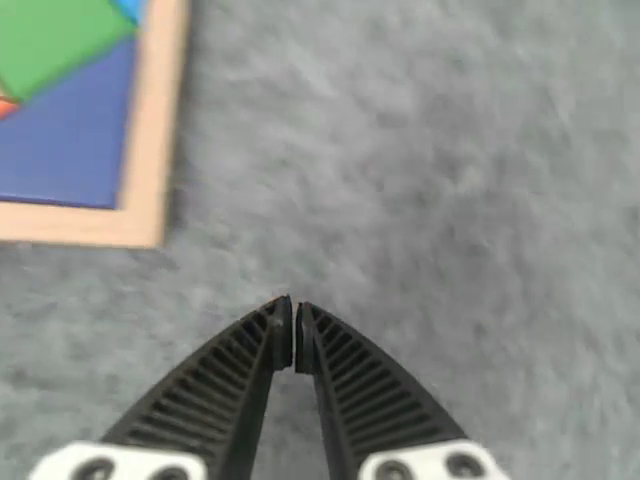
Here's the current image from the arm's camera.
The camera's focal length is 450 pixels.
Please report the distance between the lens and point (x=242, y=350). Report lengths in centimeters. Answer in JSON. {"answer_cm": 10.2}
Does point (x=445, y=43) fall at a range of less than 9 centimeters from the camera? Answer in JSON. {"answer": false}
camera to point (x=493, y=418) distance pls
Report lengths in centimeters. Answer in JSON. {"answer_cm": 14.9}
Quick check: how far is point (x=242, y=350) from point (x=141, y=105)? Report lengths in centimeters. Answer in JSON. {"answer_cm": 7.0}
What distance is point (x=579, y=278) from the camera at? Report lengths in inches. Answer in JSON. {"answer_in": 6.3}
